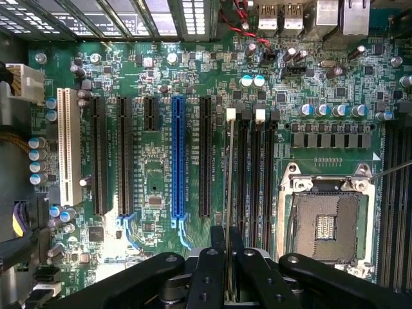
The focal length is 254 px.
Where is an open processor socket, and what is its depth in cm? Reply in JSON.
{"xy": [324, 221], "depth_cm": 19.9}
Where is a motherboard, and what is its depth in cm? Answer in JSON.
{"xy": [161, 186], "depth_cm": 19.9}
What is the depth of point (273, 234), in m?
0.199
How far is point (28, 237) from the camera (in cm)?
14.8
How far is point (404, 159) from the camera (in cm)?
19.5
